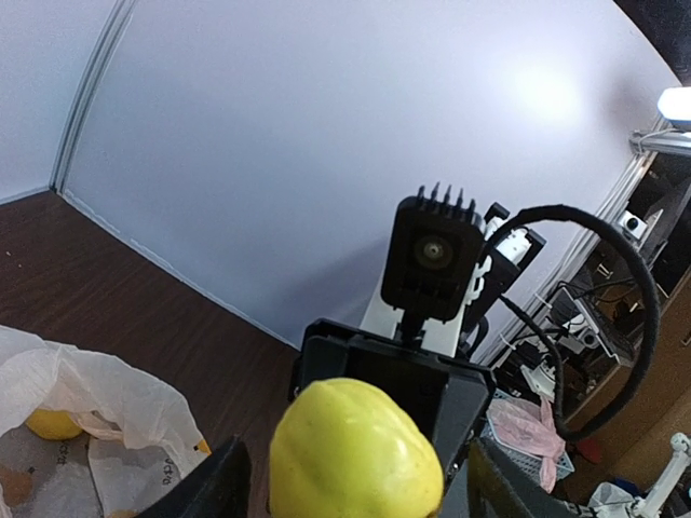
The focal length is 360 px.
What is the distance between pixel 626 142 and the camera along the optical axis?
560 mm

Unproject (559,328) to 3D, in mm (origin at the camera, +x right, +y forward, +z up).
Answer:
(438, 687, -126)

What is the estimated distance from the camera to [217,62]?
54.9cm

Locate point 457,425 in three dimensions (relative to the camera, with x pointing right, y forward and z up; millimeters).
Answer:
(39, 126, -59)

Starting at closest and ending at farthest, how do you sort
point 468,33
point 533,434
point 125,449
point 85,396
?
point 85,396
point 125,449
point 468,33
point 533,434

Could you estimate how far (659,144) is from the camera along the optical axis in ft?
1.612

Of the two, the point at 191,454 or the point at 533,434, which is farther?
the point at 533,434

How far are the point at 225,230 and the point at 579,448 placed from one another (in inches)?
97.13

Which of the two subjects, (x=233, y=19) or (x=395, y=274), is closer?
(x=395, y=274)

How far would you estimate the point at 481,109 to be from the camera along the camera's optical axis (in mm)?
565

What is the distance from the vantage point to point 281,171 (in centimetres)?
61.6

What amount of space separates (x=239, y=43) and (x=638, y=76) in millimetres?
781

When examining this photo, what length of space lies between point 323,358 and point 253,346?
483 mm

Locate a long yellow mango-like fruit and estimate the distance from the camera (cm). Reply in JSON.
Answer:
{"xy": [356, 453], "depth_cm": 6.0}

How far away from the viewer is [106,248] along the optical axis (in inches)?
22.11

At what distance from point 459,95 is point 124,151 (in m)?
0.647

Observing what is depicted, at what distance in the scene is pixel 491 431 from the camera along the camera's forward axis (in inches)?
25.20

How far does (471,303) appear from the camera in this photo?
9.11 inches

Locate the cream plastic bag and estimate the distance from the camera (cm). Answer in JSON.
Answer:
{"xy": [86, 410], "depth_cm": 25.1}
